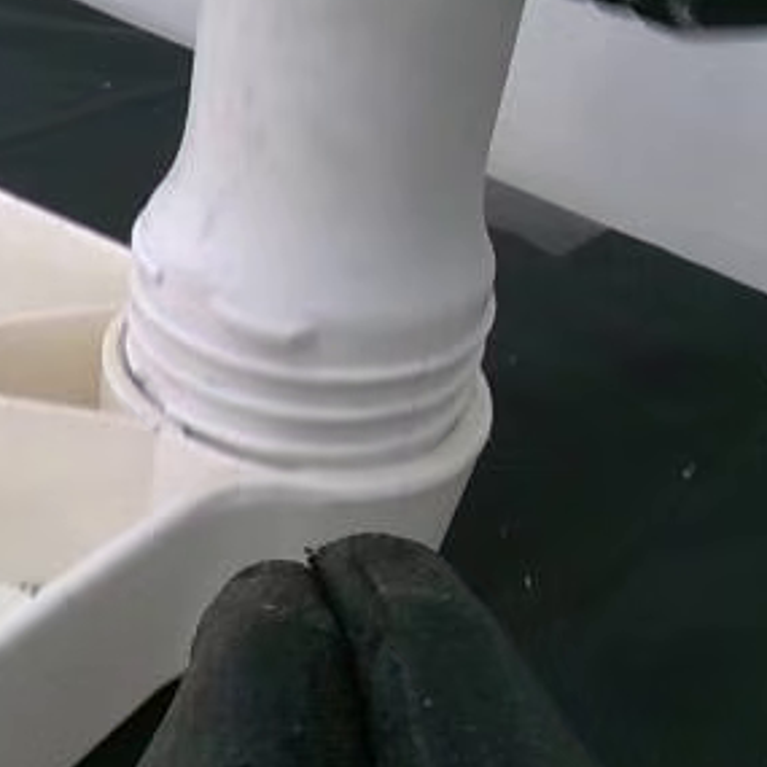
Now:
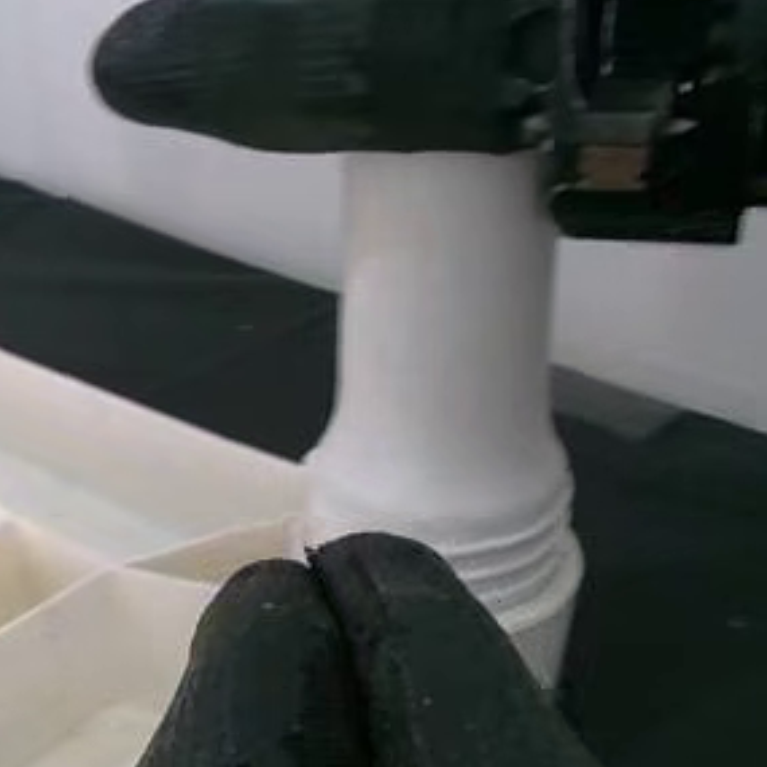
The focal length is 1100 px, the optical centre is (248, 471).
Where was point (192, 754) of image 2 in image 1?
on the gripper
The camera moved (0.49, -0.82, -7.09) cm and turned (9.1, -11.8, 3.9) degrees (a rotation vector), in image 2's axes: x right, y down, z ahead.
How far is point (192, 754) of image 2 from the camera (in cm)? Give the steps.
In image 1: it moves with the camera, so can't triangulate
Depth by eye ≈ 6.8 cm
